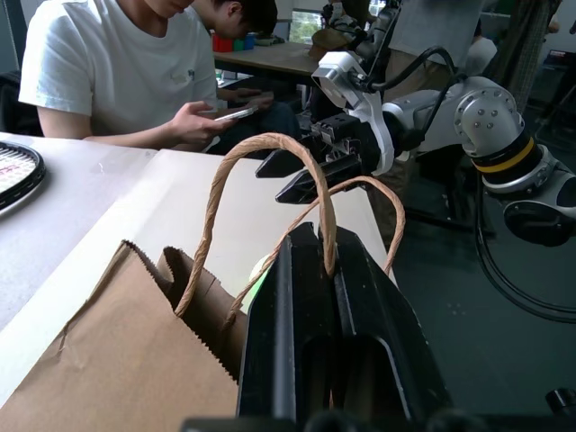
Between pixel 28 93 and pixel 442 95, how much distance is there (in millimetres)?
748

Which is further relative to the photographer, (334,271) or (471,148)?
(471,148)

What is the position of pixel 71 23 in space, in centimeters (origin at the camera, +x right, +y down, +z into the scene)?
(-43.2, -38.5, 68.8)

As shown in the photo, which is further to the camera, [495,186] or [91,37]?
[91,37]

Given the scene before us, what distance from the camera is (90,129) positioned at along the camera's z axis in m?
0.739

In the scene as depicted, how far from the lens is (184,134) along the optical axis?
0.760 m

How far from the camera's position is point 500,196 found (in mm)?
379

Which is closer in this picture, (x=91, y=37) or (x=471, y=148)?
(x=471, y=148)

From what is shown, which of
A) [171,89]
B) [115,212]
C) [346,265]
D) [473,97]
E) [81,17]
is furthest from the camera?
[171,89]

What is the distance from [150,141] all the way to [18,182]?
0.303 metres

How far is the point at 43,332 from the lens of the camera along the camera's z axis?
0.307m

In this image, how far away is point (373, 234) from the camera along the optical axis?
433 millimetres

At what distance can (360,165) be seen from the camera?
31.3 cm

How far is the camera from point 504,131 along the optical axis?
0.335 meters

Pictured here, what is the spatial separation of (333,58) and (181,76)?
0.691 m

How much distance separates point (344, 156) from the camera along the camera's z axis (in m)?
0.319

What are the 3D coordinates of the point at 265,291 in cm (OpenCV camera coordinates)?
(-0.5, 1.4, 6.9)

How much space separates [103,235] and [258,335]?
17.06 inches

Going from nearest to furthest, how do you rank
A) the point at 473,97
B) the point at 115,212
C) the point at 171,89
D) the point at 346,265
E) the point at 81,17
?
the point at 346,265 < the point at 473,97 < the point at 115,212 < the point at 81,17 < the point at 171,89

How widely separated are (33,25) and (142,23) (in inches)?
8.16

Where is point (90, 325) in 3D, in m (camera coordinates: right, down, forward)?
(-0.078, 0.042, 0.138)

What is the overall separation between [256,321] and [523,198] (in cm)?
38.9

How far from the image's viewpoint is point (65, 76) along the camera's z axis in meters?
0.724
